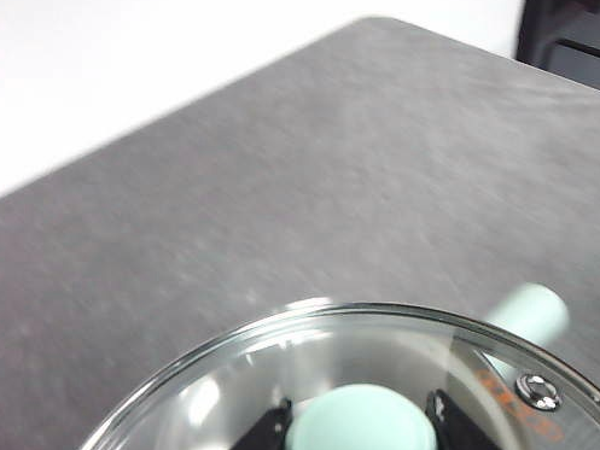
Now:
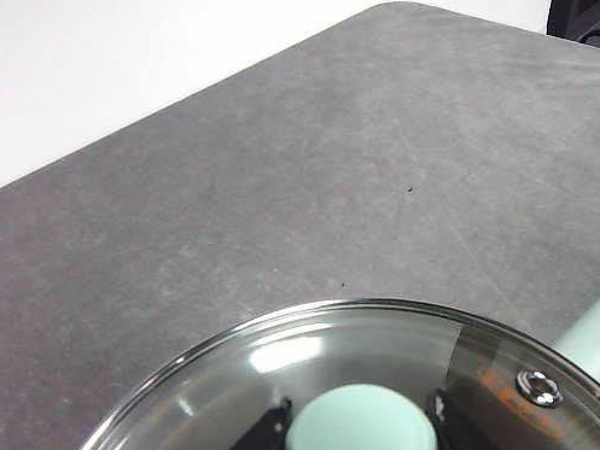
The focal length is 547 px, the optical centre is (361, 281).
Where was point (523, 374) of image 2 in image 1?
moved
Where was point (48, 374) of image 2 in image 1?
[93, 340]
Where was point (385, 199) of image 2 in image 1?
[364, 204]
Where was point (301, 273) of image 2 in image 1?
[295, 264]
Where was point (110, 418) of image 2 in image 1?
moved
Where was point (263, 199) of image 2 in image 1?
[262, 200]
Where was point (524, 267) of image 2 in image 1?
[474, 265]
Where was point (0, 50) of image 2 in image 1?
[36, 61]
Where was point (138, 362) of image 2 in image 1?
[165, 333]
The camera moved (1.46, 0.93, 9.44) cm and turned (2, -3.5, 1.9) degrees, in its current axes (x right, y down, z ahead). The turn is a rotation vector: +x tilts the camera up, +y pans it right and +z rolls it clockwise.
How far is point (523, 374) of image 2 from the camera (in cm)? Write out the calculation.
Match in image 1: it moved, so can't triangulate
Depth ≈ 16.5 cm
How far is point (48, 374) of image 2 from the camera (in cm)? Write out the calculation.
Match in image 1: (93, 340)
Lens distortion: small
With the camera's turn undone = (93, 340) rotated by (-2, 3.5, -1.9) degrees = (135, 366)
Parallax in x = 135 - 48 = 87 px
Pixels from centre = 135 - 361 = -226 px
Depth = (focal length · move right - pixels from centre · move ahead) / parallax = (547 · 1.46 - (-226) · 9.44) / 87 = (798.62 - (-2133.44)) / 87 = 2932.06 / 87 = 33.7 cm
